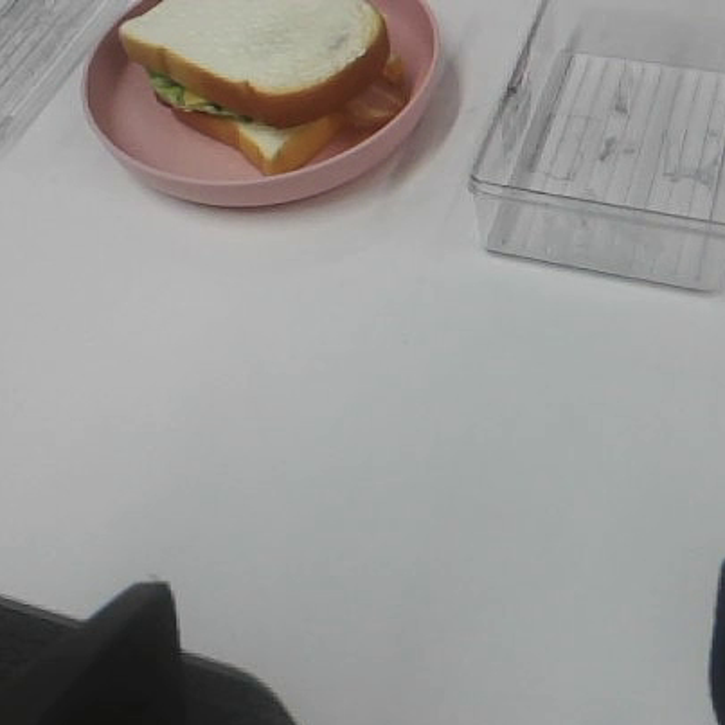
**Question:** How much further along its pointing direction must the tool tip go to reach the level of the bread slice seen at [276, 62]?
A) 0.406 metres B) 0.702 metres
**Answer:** A

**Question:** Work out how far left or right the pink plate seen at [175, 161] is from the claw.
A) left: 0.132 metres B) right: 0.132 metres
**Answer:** A

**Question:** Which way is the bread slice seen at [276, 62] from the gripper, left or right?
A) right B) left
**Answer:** B

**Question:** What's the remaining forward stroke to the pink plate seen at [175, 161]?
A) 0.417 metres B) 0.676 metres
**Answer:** A

